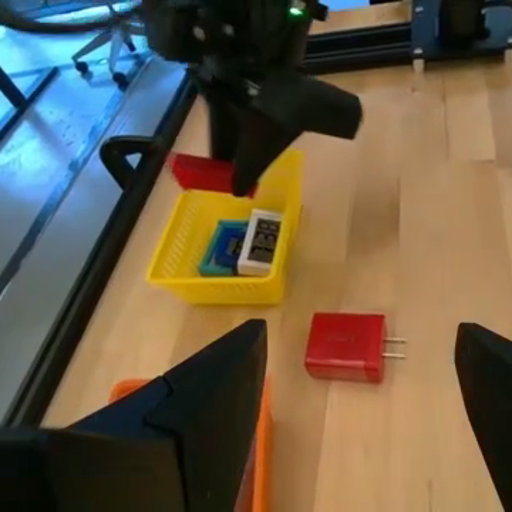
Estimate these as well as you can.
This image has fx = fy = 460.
Would the red plug block seen at x=346, y=346 have to move rightward in the picture to reach its centre? No.
Suppose a robot drags the red plug block seen at x=346, y=346 a little to the right. Relative to the image, is that away from the centre or toward the centre? Away from the centre.
